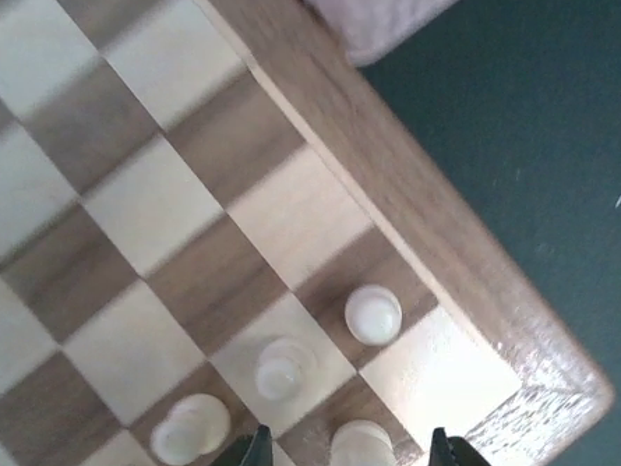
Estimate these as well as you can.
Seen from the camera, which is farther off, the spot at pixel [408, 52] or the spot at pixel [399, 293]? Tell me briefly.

The spot at pixel [408, 52], I'd say.

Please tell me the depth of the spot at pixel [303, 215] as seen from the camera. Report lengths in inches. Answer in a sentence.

It's roughly 6.2 inches from the lens.

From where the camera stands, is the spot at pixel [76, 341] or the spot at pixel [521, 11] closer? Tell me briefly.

The spot at pixel [76, 341], I think.

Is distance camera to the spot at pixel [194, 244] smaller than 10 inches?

yes

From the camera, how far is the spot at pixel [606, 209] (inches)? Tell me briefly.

Looks like 6.9 inches.

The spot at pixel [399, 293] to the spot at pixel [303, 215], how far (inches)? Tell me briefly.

About 1.4 inches, straight-line.

